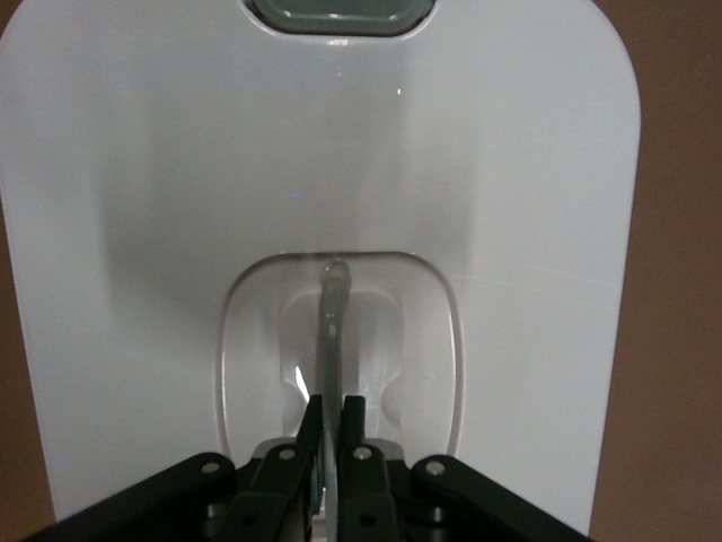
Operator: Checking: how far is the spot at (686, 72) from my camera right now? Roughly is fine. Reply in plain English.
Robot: Seen from the camera, the spot at (686, 72) lies at a depth of 0.32 m.
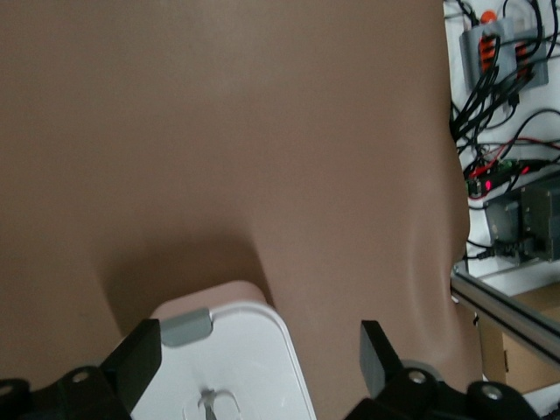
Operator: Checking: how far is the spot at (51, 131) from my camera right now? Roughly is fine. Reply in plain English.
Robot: Seen from the camera, the spot at (51, 131) lies at a depth of 0.49 m.
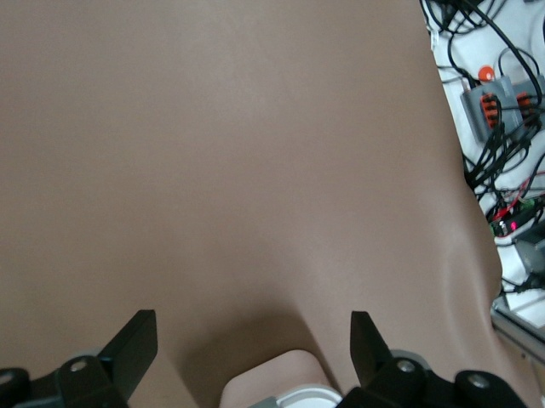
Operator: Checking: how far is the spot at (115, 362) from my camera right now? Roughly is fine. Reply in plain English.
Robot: Seen from the camera, the spot at (115, 362) lies at a depth of 0.12 m.
